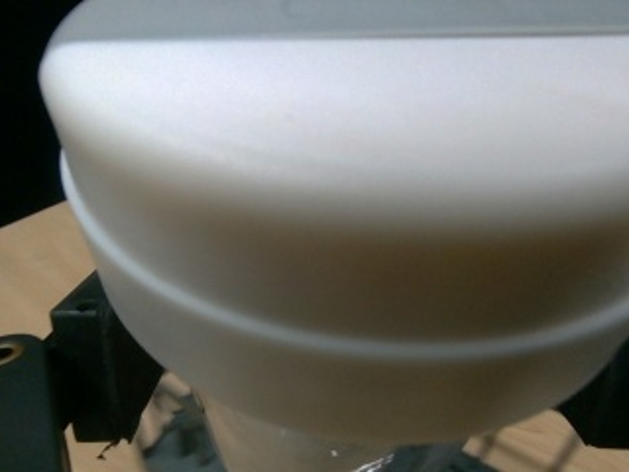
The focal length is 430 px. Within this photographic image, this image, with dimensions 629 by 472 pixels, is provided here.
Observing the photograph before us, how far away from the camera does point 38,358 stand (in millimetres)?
61

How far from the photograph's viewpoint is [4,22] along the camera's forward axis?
1.823 feet

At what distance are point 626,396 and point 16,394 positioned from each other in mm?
94

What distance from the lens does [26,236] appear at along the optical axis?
42.7 centimetres

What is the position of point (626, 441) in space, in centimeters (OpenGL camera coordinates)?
(5.3, -3.5, -7.5)

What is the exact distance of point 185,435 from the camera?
24.5 centimetres

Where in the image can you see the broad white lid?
[370, 187]

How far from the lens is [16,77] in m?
0.589

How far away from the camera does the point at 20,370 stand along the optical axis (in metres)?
0.059

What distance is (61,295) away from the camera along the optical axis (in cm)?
36.0

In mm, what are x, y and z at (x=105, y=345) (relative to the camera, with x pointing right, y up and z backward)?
(-34, -18, -68)

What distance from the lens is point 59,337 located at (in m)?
0.068
